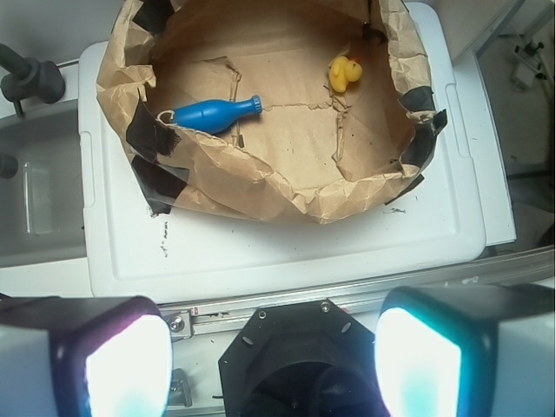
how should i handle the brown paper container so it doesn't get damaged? move it gently and don't tug on its crumpled edges, since the paper could tear.
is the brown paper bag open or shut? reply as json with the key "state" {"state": "open"}
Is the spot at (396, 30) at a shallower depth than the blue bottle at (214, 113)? yes
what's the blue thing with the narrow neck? a blue bottle
